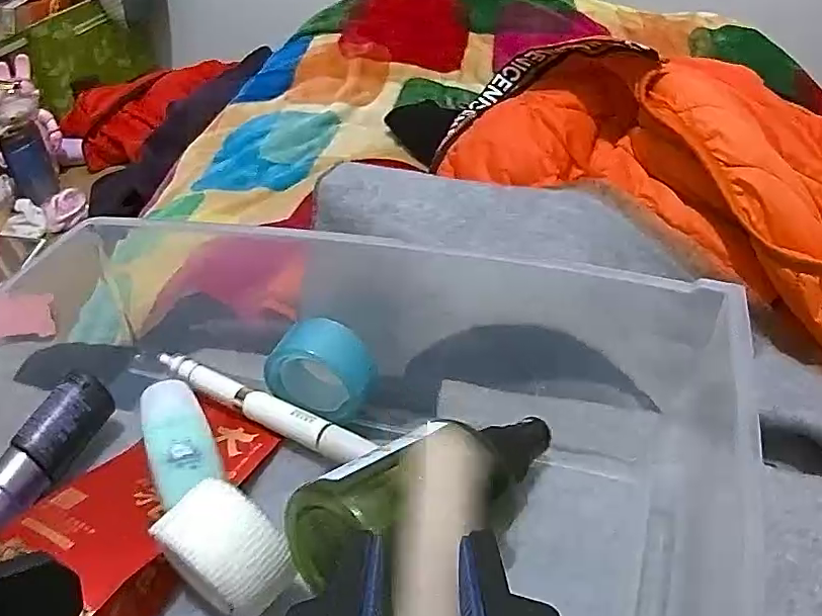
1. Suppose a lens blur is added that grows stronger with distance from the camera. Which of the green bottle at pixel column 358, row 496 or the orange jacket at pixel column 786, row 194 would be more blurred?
The orange jacket
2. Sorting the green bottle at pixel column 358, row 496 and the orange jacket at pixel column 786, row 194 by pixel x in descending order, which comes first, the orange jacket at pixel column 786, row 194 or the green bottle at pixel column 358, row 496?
The orange jacket
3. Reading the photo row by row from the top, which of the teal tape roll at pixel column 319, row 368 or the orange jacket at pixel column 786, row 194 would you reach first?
The orange jacket
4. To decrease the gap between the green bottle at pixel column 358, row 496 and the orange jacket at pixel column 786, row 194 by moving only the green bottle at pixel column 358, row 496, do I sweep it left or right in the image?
Right
